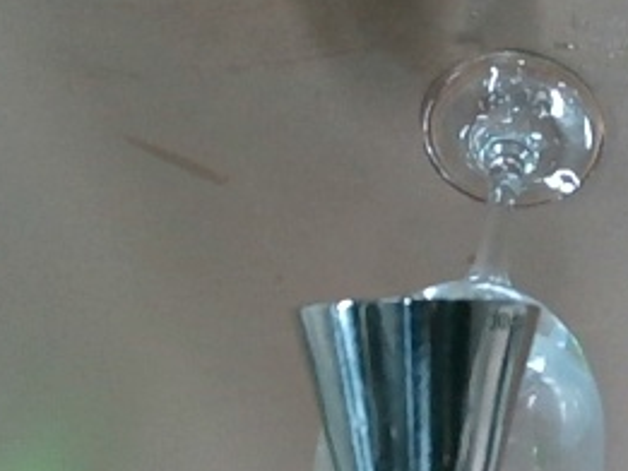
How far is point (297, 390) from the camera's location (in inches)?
19.27

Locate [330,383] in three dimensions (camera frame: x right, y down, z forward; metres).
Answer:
(0.003, 0.022, 0.142)

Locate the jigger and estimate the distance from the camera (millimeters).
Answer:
[415,421], 133 millimeters

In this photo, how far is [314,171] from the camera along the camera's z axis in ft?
1.269

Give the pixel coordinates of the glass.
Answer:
(513, 130)

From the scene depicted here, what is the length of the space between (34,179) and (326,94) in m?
0.144

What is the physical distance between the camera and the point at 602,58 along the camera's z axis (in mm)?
318

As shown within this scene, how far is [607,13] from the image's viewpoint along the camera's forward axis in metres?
0.307

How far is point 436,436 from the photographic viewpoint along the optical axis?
133 mm

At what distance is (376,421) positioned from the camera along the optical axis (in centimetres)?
13.5

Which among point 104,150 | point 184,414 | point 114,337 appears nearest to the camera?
point 104,150

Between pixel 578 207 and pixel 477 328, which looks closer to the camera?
pixel 477 328

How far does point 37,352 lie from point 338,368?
40.6cm

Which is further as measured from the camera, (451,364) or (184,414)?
(184,414)

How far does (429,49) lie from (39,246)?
8.60 inches

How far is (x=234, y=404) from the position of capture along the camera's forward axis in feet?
1.673

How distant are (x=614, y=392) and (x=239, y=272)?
0.187 meters

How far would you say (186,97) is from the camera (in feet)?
1.237

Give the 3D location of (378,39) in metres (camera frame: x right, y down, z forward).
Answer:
(0.024, -0.069, 0.337)
